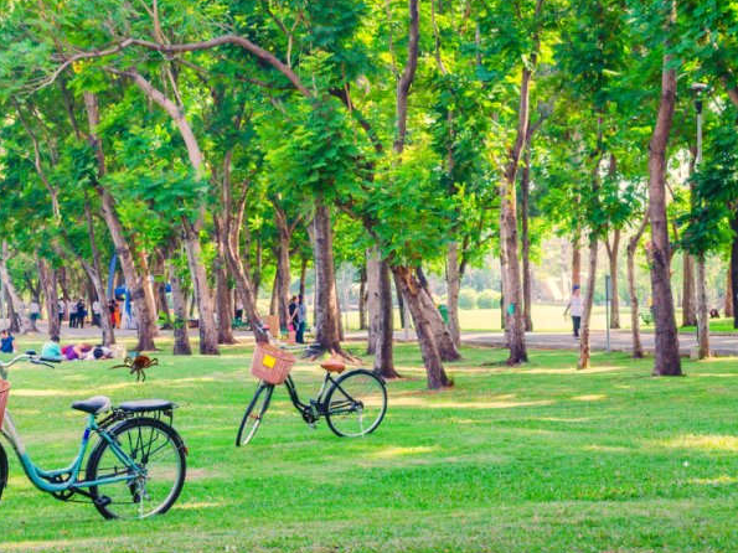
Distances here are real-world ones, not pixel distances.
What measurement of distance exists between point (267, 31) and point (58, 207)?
54.2 feet

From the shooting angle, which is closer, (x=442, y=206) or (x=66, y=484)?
(x=66, y=484)

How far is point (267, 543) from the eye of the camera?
7.98m

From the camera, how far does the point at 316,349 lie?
16.1 meters

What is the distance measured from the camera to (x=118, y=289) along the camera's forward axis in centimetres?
6848

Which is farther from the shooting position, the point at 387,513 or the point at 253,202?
the point at 253,202

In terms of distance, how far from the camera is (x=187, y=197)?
101ft

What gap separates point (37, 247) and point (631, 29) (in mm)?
33575

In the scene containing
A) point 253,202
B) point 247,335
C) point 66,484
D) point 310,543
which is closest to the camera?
point 310,543

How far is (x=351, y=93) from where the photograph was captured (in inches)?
1235

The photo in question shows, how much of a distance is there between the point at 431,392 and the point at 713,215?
28.8 ft

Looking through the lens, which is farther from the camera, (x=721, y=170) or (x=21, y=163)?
(x=21, y=163)

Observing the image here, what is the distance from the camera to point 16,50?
24.2 metres

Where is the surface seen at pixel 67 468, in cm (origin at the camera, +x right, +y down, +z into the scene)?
(-233, 149, 987)

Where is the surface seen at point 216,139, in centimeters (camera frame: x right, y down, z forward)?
(-427, -385, 3514)

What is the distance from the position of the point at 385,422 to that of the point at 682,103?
64.0ft

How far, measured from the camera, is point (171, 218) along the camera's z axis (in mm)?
31176

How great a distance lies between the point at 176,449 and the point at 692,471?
4801 millimetres

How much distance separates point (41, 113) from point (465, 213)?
18648mm

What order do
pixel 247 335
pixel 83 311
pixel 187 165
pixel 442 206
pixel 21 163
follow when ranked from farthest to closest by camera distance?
pixel 83 311, pixel 247 335, pixel 21 163, pixel 187 165, pixel 442 206

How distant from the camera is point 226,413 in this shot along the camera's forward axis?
63.7 feet

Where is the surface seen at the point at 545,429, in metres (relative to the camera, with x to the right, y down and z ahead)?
(2.24, 1.95, 15.74)

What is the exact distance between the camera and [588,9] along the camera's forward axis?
25.5 meters
